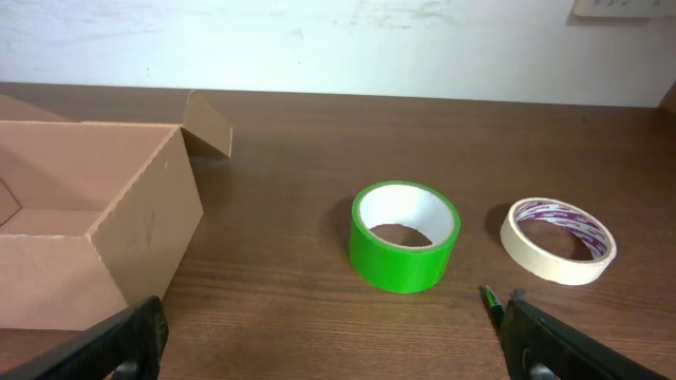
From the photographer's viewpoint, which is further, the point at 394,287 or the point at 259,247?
the point at 259,247

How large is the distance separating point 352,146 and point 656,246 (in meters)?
0.341

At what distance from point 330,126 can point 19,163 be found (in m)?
0.353

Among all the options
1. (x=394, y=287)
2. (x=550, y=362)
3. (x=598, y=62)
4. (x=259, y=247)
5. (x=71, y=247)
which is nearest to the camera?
(x=550, y=362)

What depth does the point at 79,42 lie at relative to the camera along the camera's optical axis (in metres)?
0.568

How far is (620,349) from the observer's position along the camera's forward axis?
0.822ft

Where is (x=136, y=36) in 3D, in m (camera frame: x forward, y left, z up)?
(0.559, 0.326, 0.251)

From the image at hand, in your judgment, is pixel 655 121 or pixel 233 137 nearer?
pixel 233 137

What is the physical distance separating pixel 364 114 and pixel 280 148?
6.37 inches

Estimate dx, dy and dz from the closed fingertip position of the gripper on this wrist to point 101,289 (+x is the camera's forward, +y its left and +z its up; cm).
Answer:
(11.9, 14.6, -2.9)

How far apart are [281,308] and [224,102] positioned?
0.407 m

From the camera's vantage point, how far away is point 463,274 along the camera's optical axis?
301 mm

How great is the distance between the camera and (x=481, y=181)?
1.353 feet

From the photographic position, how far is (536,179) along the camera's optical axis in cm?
41.7

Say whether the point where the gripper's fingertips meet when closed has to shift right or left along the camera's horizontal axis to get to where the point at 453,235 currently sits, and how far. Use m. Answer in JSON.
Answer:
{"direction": "right", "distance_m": 0.093}

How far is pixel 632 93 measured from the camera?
0.587 metres

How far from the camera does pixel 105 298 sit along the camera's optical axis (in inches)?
8.63

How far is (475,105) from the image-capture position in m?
0.586

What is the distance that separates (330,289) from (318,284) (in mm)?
11

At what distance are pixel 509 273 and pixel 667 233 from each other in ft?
0.629

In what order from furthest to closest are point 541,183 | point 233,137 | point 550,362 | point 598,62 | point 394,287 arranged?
1. point 598,62
2. point 233,137
3. point 541,183
4. point 394,287
5. point 550,362

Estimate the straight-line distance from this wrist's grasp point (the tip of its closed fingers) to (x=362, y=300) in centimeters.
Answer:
19.3

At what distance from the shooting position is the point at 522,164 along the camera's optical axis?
0.445 meters

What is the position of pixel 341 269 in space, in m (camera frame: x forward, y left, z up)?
(0.302, -0.006, -0.071)

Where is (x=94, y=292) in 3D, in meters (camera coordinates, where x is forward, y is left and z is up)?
(0.215, 0.153, -0.066)

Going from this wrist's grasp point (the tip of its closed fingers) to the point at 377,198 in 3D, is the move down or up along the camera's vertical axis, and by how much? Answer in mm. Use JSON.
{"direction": "up", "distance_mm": 25}

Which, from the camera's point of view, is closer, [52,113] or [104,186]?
[104,186]
